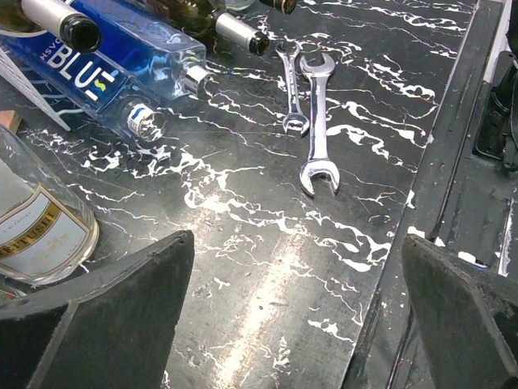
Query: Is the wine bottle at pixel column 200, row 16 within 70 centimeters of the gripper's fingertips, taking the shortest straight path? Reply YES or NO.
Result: YES.
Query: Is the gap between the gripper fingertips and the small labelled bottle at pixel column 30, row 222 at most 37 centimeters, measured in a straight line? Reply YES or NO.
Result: YES.
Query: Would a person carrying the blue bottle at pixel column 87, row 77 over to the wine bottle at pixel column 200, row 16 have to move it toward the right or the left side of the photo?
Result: Right.
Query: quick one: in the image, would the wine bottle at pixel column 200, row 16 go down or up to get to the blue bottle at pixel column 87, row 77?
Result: Down.
